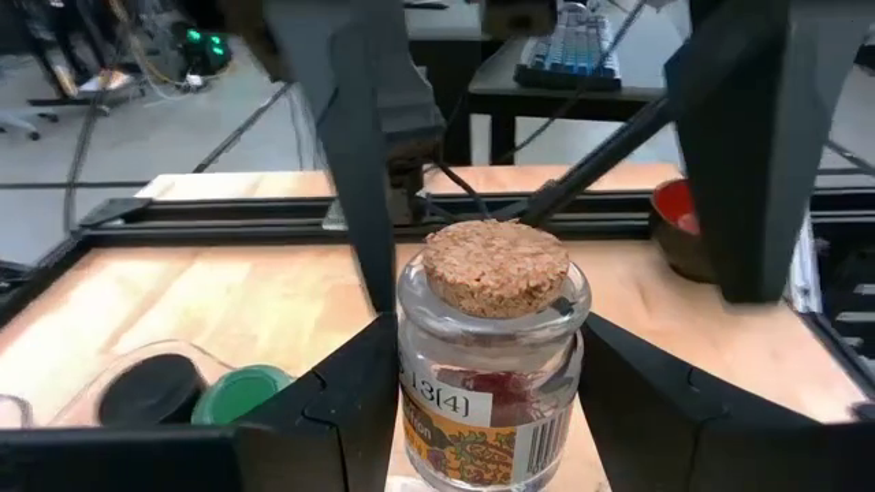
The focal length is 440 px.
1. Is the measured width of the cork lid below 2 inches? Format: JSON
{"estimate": true}
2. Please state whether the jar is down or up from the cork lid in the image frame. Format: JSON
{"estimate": "down"}
